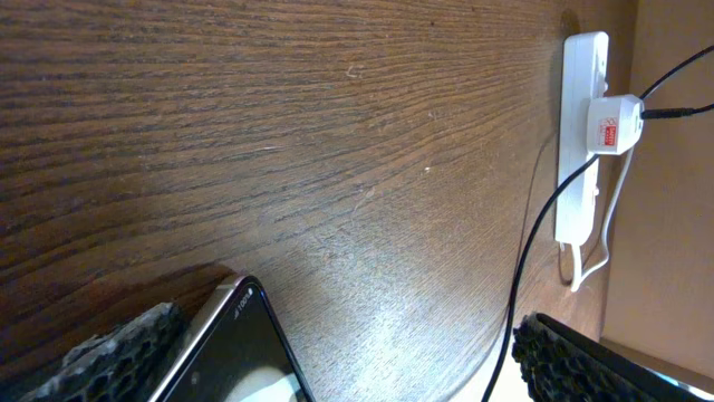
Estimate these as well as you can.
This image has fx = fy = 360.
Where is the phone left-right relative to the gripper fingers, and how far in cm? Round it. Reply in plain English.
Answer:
Should be 3 cm to the left.
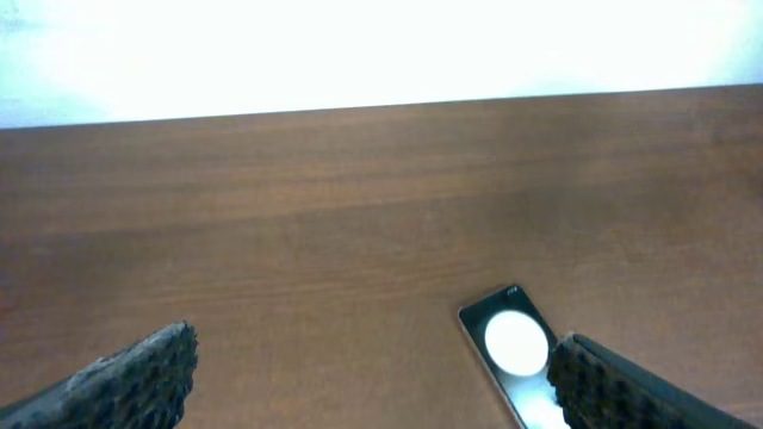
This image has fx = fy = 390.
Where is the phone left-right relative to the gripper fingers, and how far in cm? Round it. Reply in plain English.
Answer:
Should be 11 cm to the right.
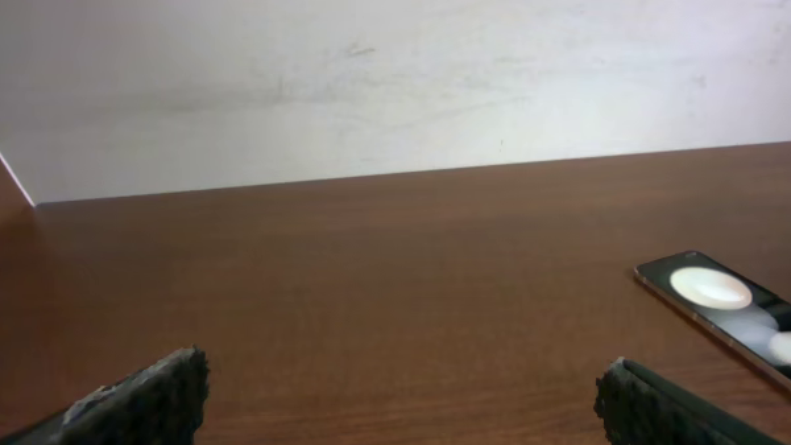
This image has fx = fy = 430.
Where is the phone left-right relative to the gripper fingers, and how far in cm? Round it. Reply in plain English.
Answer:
Should be 25 cm to the right.
